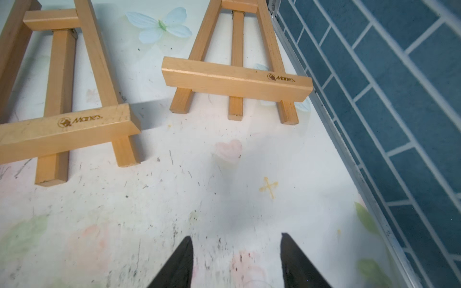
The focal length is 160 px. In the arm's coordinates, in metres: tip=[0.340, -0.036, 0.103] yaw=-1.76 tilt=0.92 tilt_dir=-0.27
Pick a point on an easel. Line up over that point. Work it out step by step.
Easel: pixel (44, 138)
Where the gripper would land: (224, 238)
Gap right in the picture ≈ -0.174 m
Gap up in the picture ≈ 0.077 m
Picture right, in the arm's axes = (cos(yaw), sin(yaw)) = (cos(-1.76), sin(-1.76)) = (-0.188, -0.982)
Picture up, in the arm's axes = (-sin(yaw), cos(yaw)) = (0.982, -0.188)
Move = gap right × picture right + gap up × picture up = -0.174 × (-0.188, -0.982) + 0.077 × (0.982, -0.188) = (0.108, 0.156) m
Goal = tip + move = (0.340, -0.036) + (0.108, 0.156) = (0.448, 0.120) m
Distance to move = √(0.108² + 0.156²) = 0.190 m
Lined up before the move (within 0.02 m)? 0.190 ≥ 0.02, so no
